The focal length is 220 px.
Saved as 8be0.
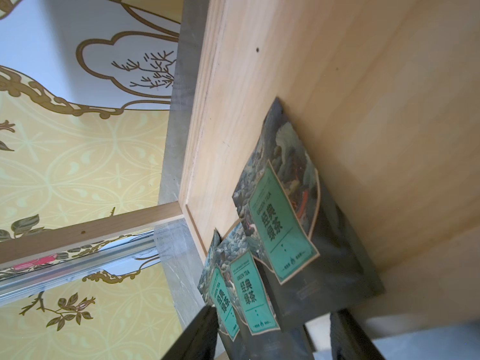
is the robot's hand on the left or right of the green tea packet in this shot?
left
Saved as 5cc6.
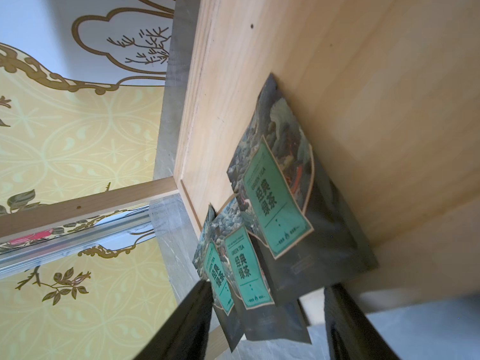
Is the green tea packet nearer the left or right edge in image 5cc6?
right
